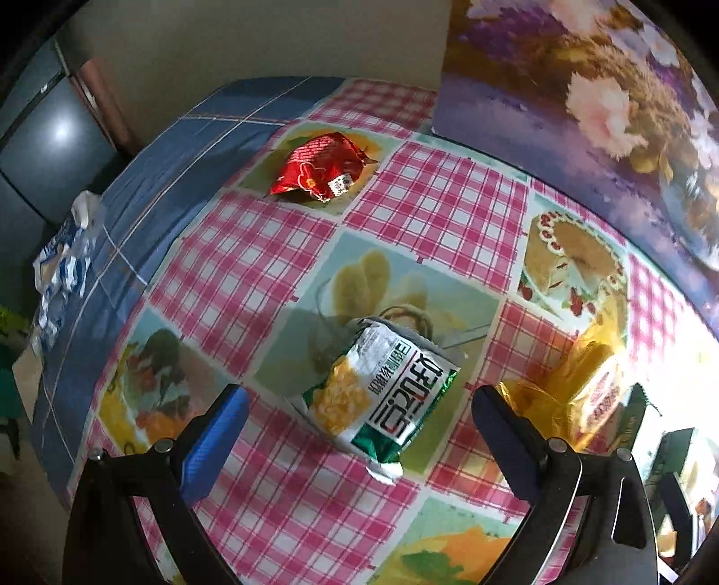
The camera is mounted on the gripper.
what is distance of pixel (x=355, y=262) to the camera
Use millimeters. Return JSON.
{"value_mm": 178}

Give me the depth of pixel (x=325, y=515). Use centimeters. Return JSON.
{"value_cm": 12.2}

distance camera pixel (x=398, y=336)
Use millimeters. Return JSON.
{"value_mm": 133}

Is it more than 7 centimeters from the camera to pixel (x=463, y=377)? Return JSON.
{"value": true}

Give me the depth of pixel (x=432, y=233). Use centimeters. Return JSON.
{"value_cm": 18.2}

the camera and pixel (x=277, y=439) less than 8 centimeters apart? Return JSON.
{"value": false}

